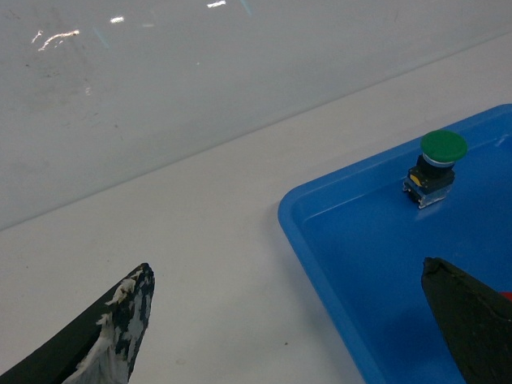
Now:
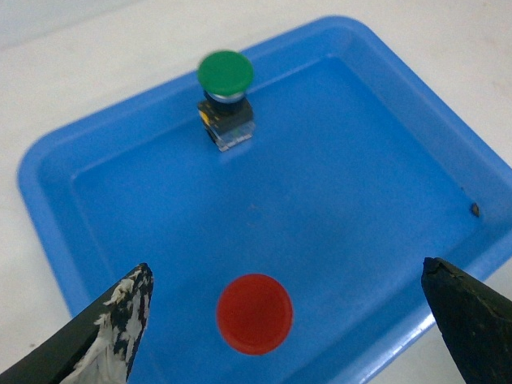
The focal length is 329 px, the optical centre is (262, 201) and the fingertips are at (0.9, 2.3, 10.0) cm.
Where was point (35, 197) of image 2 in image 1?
[292, 229]
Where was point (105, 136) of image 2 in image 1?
[329, 192]
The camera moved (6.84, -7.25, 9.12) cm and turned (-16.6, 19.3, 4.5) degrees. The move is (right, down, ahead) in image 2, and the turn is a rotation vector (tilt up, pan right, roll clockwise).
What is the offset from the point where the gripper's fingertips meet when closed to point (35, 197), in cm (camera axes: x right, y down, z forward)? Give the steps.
In image 1: (292, 229)
Lens distortion: small
Without the rotation = (292, 229) rotated by (16.6, -19.3, -4.5) degrees = (177, 133)
Disparity in x = 177 - 35 = 142 px
Pixels from centre = 177 - 262 = -85 px
Depth = (focal length * move right - pixels from centre * move ahead) / disparity = (329 * 6.84 - (-85) * 9.12) / 142 = (2250.36 - (-775.2)) / 142 = 3025.56 / 142 = 21.3 cm
Right of the camera ~ -14.9 cm
Down from the camera ~ -0.3 cm
Offset = (right, down, depth) - fingertips = (-14.9, -0.3, 21.3) - (0.9, 2.3, 10.0) = (-15.8, -2.6, 11.3) cm
If I closed now, would that point be between the fingertips? no
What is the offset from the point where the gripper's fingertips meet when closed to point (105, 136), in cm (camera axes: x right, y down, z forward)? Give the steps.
In image 1: (329, 192)
Lens distortion: small
Without the rotation = (329, 192) rotated by (16.6, -19.3, -4.5) degrees = (212, 92)
Disparity in x = 212 - 105 = 107 px
Pixels from centre = 212 - 262 = -50 px
Depth = (focal length * move right - pixels from centre * move ahead) / disparity = (329 * 6.84 - (-50) * 9.12) / 107 = (2250.36 - (-456)) / 107 = 2706.36 / 107 = 25.3 cm
Right of the camera ~ -12.2 cm
Down from the camera ~ -5.1 cm
Offset = (right, down, depth) - fingertips = (-12.2, -5.1, 25.3) - (0.9, 2.3, 10.0) = (-13.1, -7.4, 15.3) cm
If I closed now, would that point be between the fingertips? no
